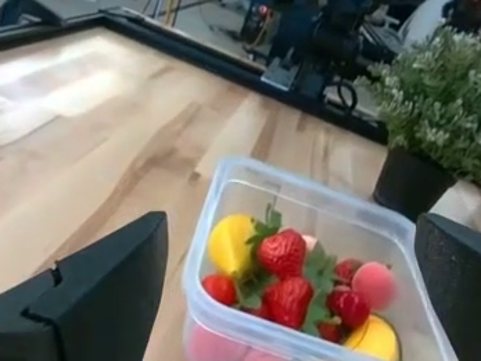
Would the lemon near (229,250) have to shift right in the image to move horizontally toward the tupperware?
Yes
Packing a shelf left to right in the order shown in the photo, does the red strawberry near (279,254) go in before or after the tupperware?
Before
